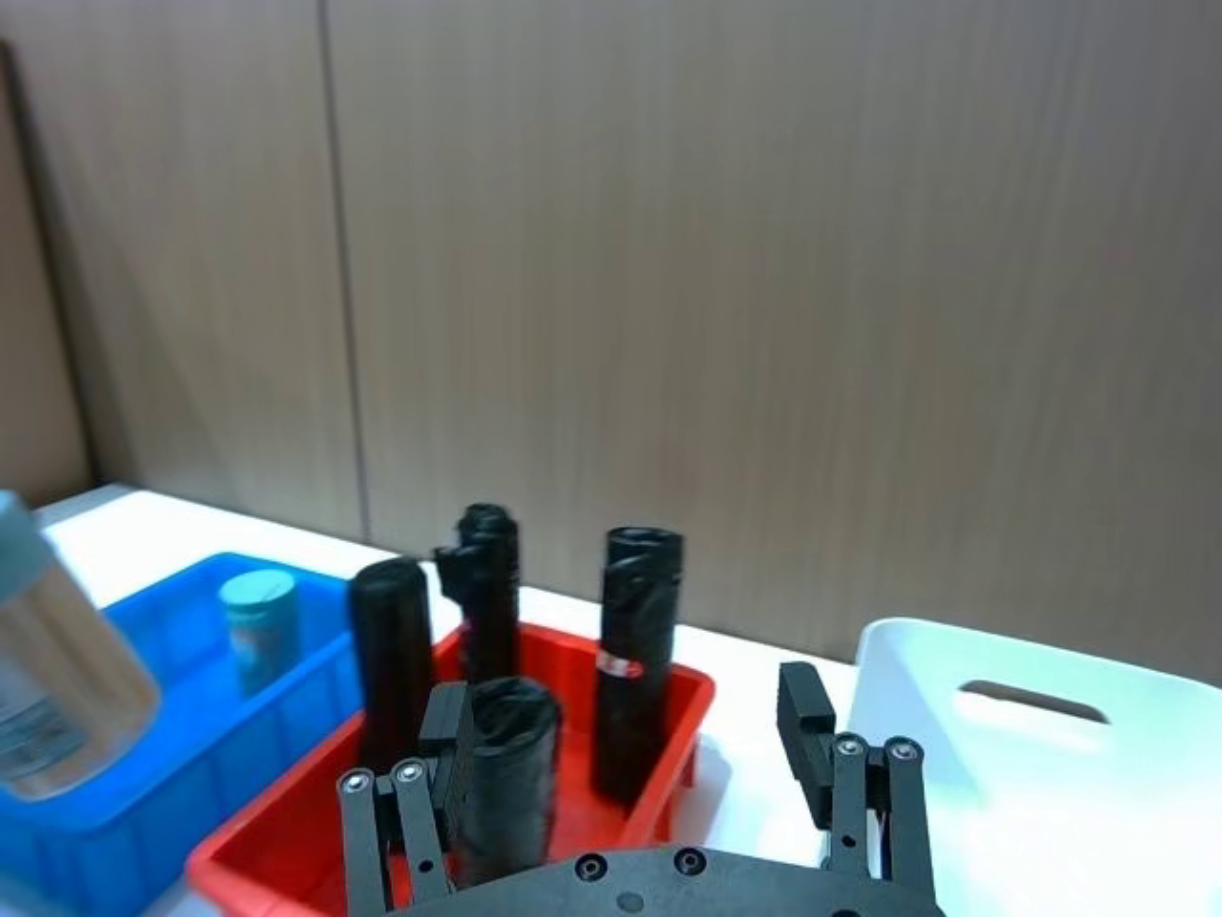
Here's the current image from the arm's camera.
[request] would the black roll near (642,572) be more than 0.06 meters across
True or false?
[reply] false
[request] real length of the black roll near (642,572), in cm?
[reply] 16.5 centimeters, roughly.
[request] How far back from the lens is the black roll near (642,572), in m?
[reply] Roughly 0.415 meters.
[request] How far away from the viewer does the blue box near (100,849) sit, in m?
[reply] Estimated at 0.348 meters.
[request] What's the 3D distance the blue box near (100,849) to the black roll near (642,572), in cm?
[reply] I get 29.1 centimeters.
